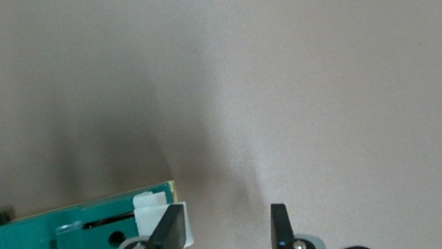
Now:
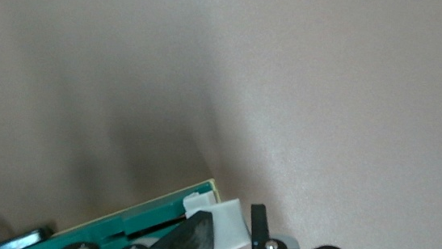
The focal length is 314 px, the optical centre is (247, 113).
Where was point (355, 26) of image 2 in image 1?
[319, 53]
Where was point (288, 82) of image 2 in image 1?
[252, 98]
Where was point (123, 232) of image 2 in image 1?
[80, 222]
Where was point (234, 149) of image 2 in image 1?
[196, 155]
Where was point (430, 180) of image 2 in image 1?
[373, 200]
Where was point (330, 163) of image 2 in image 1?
[283, 176]
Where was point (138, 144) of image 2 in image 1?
[105, 141]
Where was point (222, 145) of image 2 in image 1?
[185, 150]
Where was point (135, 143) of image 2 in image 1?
[102, 140]
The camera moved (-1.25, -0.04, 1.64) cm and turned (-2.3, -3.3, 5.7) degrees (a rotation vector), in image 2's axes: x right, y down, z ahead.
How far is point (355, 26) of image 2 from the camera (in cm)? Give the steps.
Same point in image 1: (319, 53)
Lens distortion: small
Corrected for the turn = (319, 53) rotated by (2.3, 3.3, -5.7) degrees = (332, 31)
Disparity in x = 332 - 355 = -23 px
Pixels from centre = 332 - 247 = 85 px
Depth = (focal length * move right - pixels from centre * move ahead) / disparity = (314 * (-1.25) - 85 * 1.64) / (-23) = (-392.5 - 139.4) / (-23) = -531.9 / (-23) = 23.1 cm
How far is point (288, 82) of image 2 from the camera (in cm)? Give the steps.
Same point in image 1: (252, 98)
Lens distortion: small
Corrected for the turn = (252, 98) rotated by (2.3, 3.3, -5.7) degrees = (268, 84)
Disparity in x = 268 - 288 = -20 px
Pixels from centre = 268 - 247 = 21 px
Depth = (focal length * move right - pixels from centre * move ahead) / disparity = (314 * (-1.25) - 21 * 1.64) / (-20) = (-392.5 - 34.44) / (-20) = -426.94 / (-20) = 21.3 cm
